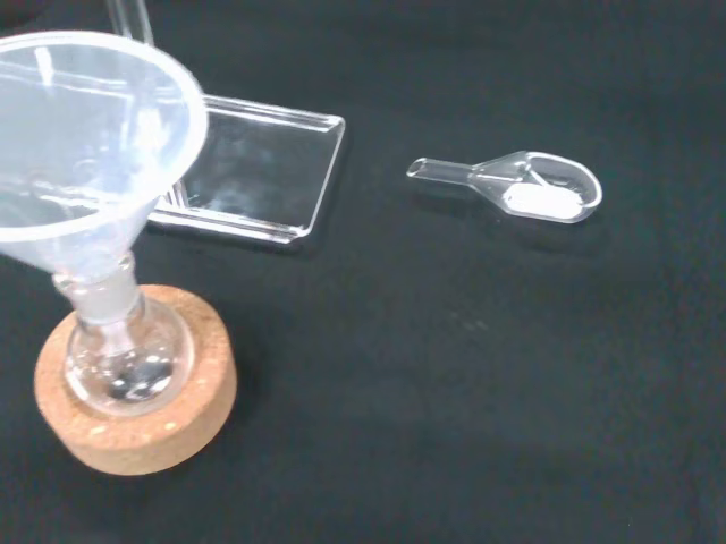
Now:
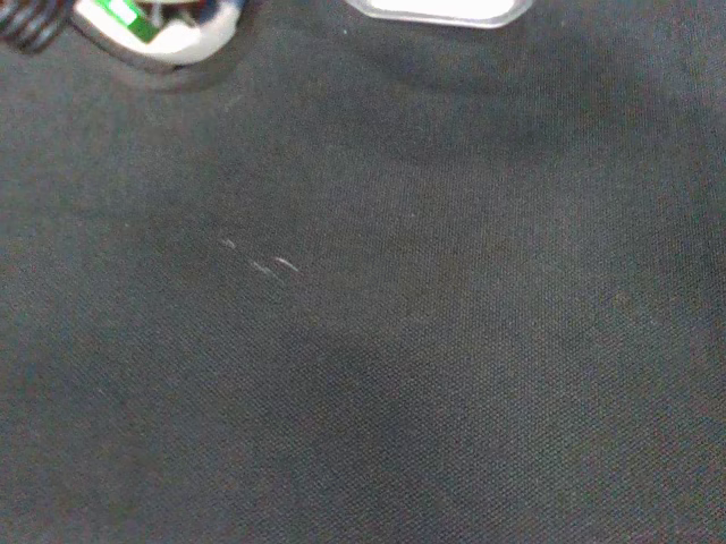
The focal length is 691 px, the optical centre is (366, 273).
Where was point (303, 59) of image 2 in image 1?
[484, 229]
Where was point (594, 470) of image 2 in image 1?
[635, 415]
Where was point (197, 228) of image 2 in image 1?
[443, 303]
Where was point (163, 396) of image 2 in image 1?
[438, 373]
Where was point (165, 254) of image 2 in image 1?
[429, 313]
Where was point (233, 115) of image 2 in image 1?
[453, 253]
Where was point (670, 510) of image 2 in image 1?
[669, 433]
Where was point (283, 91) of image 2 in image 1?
[475, 243]
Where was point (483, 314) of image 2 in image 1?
[581, 348]
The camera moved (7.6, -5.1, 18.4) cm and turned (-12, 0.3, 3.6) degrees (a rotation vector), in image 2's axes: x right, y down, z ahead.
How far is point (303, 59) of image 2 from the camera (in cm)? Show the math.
Match in image 1: (484, 229)
Lens distortion: small
Corrected for the turn = (484, 229) rotated by (12, -0.3, -3.6) degrees = (477, 72)
Shift in x = 477 - 303 = 174 px
Pixels from centre = 477 - 366 = 111 px
Depth = (focal length * move right - pixels from centre * move ahead) / shift = (691 * 7.6 - 111 * 18.4) / 174 = (5251.6 - 2042.4) / 174 = 3209.2 / 174 = 18.4 cm
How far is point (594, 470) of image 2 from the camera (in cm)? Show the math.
Match in image 1: (635, 415)
Lens distortion: small
Corrected for the turn = (635, 415) rotated by (12, -0.3, -3.6) degrees = (630, 252)
Shift in y = 252 - 470 = -218 px
Pixels from centre = 252 - 273 = -21 px
Depth = (focal length * move down - pixels from centre * move ahead) / shift = (691 * (-5.1) - (-21) * 18.4) / (-218) = (-3524.1 - (-386.4)) / (-218) = -3137.7 / (-218) = 14.4 cm
